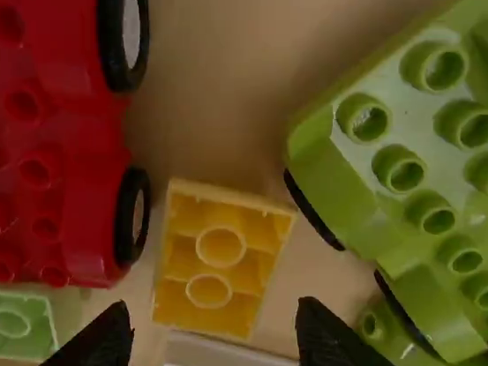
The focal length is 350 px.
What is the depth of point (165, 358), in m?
0.129
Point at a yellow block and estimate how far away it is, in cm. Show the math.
Location: (210, 270)
Opposite edges: (163, 249), (270, 276)
Size in pixels = √((270 - 163)² + (276 - 249)²) = 110 px
Physical size ≈ 3.0 cm
Depth = focal length × physical size / size in pixels = 350 × 3.0 / 110 = 9.5 cm
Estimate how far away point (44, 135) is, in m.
0.078
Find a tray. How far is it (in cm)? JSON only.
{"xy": [214, 101], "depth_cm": 9.6}
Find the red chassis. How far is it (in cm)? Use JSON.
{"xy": [56, 66], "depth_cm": 6.6}
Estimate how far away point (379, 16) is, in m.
0.083
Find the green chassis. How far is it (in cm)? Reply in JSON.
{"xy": [338, 181], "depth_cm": 7.6}
